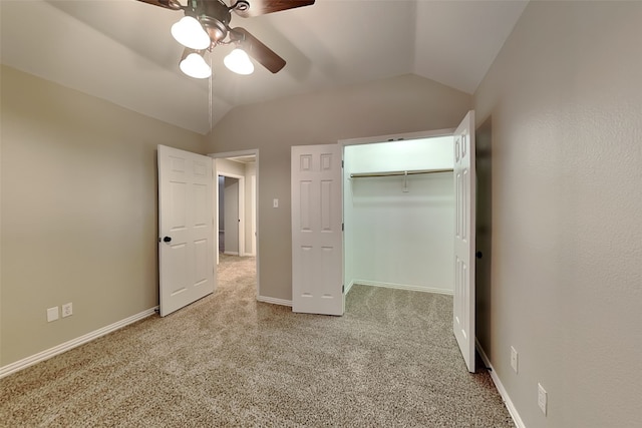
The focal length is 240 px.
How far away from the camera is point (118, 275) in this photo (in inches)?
98.3

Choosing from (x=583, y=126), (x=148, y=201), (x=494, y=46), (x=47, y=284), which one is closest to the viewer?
(x=583, y=126)

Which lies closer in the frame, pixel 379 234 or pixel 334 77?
pixel 334 77

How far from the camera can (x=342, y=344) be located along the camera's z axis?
2.17 m

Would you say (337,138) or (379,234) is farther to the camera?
(379,234)

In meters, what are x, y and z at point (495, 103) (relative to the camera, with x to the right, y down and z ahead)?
(1.24, -0.79, 1.68)

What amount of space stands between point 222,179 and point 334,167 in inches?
208

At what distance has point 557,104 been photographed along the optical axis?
3.35 ft

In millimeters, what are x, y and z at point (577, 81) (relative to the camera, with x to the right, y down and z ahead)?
(984, -508, 908)

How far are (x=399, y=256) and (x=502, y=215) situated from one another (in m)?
2.06

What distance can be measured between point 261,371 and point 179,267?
1764 mm

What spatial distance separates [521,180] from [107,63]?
329 centimetres

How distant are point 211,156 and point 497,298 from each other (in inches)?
142

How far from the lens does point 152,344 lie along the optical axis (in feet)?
7.10

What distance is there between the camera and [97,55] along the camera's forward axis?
1.99 metres

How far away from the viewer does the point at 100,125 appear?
2.33 meters

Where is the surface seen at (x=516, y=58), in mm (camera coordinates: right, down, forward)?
(1140, -908, 1382)

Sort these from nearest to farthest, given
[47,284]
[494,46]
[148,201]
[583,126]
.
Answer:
[583,126], [494,46], [47,284], [148,201]

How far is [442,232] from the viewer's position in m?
3.29

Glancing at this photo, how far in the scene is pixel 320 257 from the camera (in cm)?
277

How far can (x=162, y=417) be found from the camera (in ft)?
4.63

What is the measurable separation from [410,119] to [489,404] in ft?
7.91
